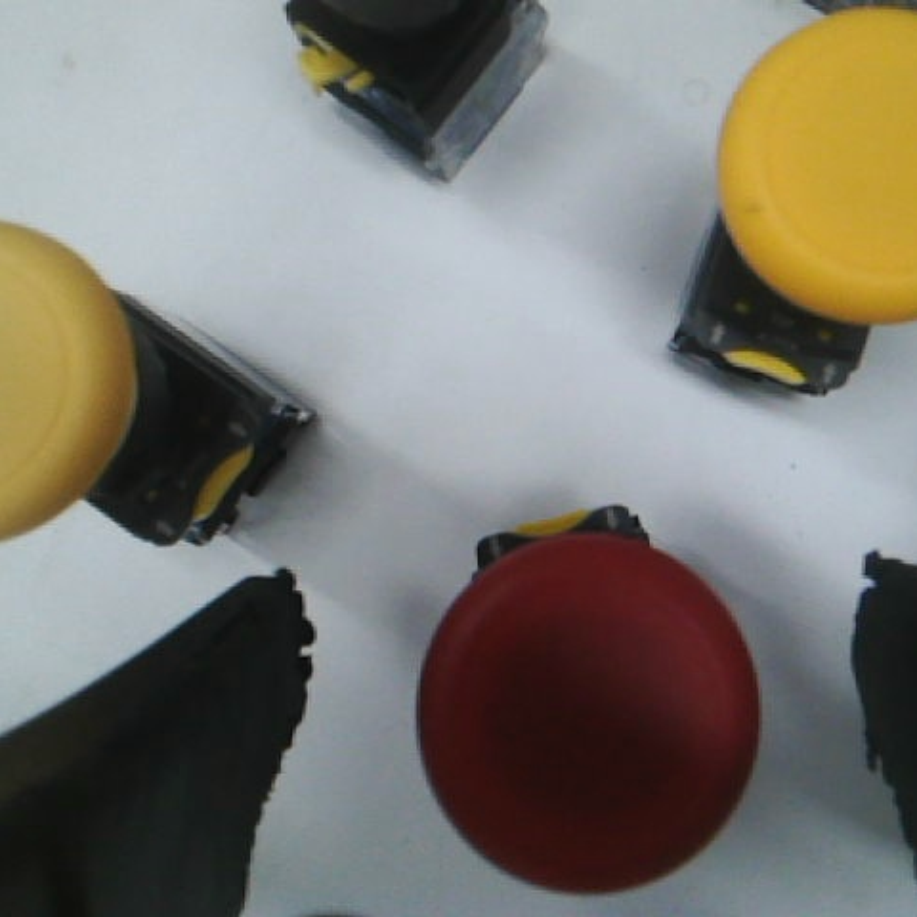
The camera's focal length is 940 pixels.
If you read the photo like a line of English text, does the yellow button at (879,170) come before or after the middle?
after
After img = np.fliplr(img), which side of the red button at (591,692) is the yellow button at (879,170) on, left or right?
left
